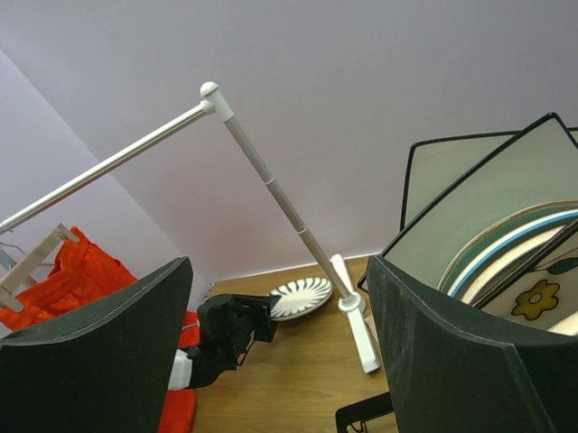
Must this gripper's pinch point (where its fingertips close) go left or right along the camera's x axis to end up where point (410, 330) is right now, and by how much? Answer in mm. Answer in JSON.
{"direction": "right", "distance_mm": 38}

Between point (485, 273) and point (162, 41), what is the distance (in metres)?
0.772

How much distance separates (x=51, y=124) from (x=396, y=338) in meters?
1.112

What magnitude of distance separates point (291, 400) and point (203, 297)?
0.590 metres

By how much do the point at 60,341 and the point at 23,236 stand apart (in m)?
0.935

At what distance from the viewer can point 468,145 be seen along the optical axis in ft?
1.096

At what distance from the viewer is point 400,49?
0.636m

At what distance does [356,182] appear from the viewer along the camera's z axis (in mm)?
837

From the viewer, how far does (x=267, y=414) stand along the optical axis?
716 millimetres

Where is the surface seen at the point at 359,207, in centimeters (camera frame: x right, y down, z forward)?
(16.9, -2.8, 87.7)

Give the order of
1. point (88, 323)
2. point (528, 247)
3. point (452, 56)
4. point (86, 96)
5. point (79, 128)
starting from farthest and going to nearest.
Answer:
point (79, 128), point (86, 96), point (452, 56), point (528, 247), point (88, 323)

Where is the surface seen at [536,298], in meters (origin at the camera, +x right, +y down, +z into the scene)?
(0.166, 0.054, 0.238)

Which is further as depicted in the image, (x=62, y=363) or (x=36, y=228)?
(x=36, y=228)

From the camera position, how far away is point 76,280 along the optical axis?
0.726 metres

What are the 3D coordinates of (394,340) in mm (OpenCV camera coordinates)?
(32, 38, 110)

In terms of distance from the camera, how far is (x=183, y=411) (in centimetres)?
79.1

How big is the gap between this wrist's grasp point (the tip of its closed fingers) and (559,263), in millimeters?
192

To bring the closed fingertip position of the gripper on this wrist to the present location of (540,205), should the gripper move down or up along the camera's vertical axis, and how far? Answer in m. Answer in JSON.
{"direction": "up", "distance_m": 0.030}

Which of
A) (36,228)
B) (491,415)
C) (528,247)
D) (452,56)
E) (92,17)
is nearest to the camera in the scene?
(491,415)

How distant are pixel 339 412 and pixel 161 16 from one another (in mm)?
823

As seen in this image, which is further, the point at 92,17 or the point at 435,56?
the point at 92,17

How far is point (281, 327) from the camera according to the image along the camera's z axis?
0.897 meters

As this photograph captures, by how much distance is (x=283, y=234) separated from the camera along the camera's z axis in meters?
1.008

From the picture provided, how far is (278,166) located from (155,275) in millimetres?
764

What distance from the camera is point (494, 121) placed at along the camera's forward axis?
66.5 cm

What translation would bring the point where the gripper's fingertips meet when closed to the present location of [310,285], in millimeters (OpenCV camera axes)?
(54, 153, 766)

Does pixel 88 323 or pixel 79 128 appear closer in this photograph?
pixel 88 323
